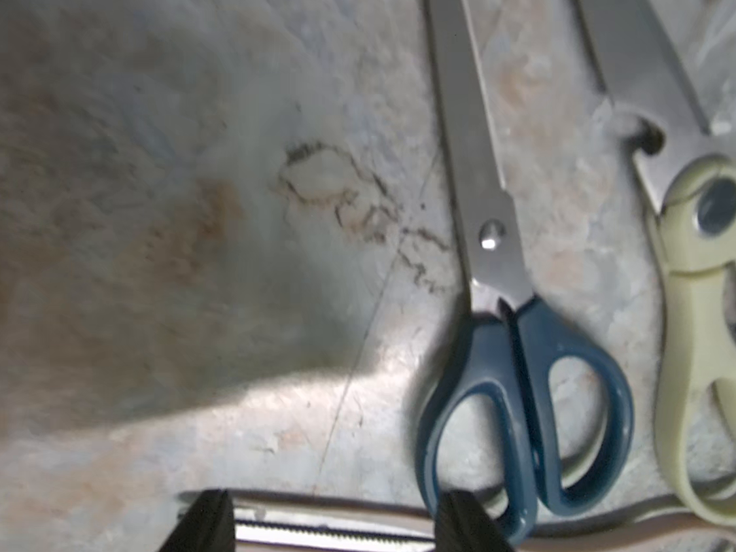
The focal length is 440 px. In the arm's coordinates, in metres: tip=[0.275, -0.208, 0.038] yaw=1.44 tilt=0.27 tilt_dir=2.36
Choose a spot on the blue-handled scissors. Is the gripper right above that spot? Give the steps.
Blue-handled scissors: at (510, 345)
Going straight down, the gripper lands at: (315, 422)
Error right in the image: about 0.053 m
Error up in the image: about 0.022 m
Image right, in the arm's axes = (cos(yaw), sin(yaw)) = (cos(1.44), sin(1.44)) = (0.130, 0.991)
Image up, in the arm's axes = (-sin(yaw), cos(yaw)) = (-0.991, 0.130)
Move = error right * image right + error up * image up = 0.053 * (0.130, 0.991) + 0.022 * (-0.991, 0.130) = (-0.015, 0.055) m
Goal = tip + move = (0.275, -0.208) + (-0.015, 0.055) = (0.260, -0.153) m
Distance to move = sqrt((-0.015)^2 + 0.055^2) = 0.057 m
Lined up (within 0.02 m)? 0.057 >= 0.02, so no
